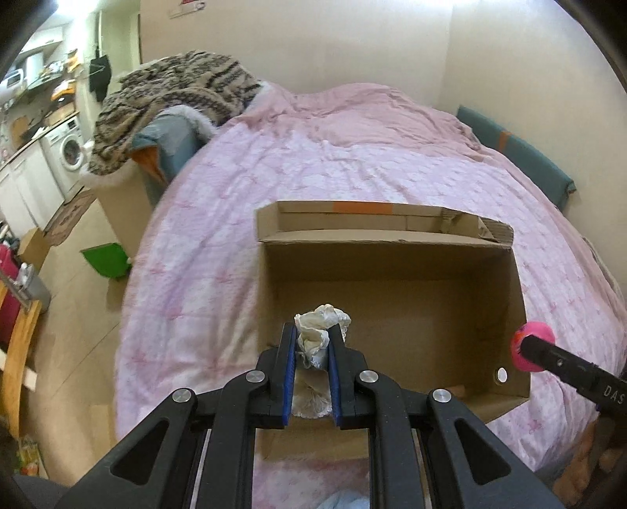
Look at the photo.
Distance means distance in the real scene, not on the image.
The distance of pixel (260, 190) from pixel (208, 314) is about thirty centimetres.
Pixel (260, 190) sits forty-nine centimetres from the camera.
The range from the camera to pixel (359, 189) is fifty-five centimetres.
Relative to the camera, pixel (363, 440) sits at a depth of seventeen centimetres.
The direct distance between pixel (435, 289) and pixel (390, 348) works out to ten centimetres.
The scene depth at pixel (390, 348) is twenty-seven centimetres.
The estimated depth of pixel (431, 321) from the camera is twenty-eight centimetres.
